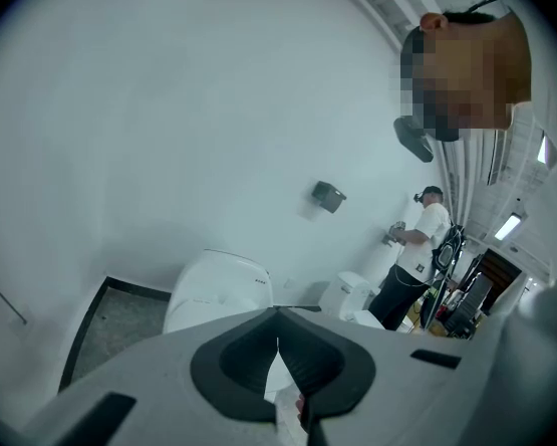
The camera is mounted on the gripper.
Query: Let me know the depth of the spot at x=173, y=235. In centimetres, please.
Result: 68.6
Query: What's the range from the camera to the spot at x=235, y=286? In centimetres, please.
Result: 57.6
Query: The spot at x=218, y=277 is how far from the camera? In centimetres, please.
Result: 54.4
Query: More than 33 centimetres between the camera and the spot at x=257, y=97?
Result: Yes.
